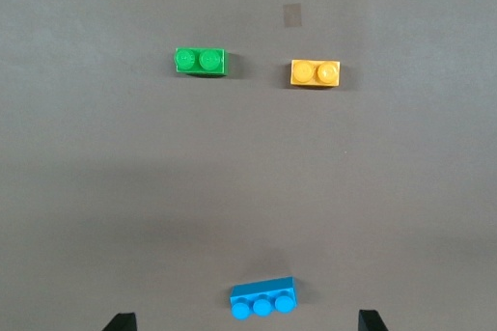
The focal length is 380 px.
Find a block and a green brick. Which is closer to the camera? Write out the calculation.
Block: pixel (264, 297), depth: about 54.2 cm
Green brick: pixel (194, 61), depth: about 47.7 cm
Compare the depths: 47.7 < 54.2
Closer: green brick
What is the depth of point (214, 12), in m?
0.51
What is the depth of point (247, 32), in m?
0.51
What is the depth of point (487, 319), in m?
0.58
